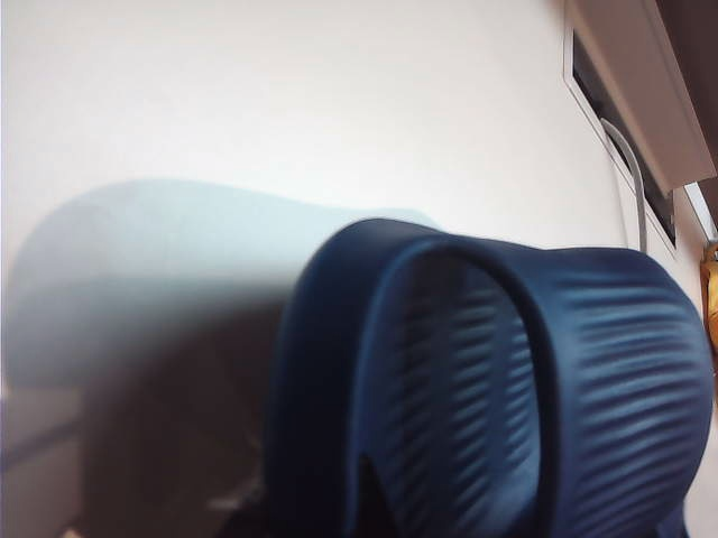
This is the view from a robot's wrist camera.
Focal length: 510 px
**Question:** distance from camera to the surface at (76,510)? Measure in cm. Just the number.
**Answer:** 11

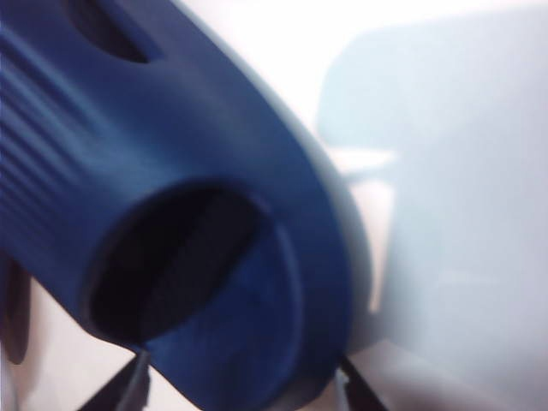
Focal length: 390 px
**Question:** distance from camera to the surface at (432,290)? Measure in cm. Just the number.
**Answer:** 10

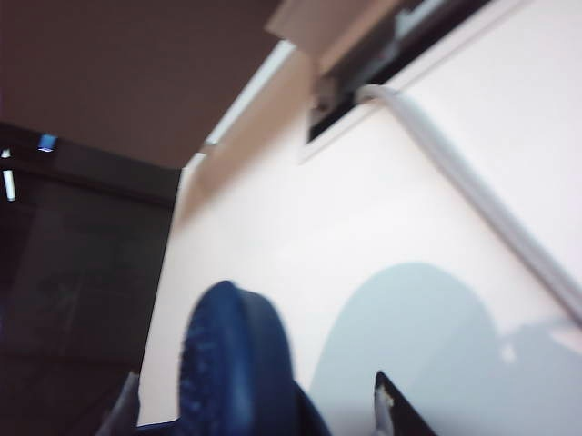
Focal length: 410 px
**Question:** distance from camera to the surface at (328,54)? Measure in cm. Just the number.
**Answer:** 37

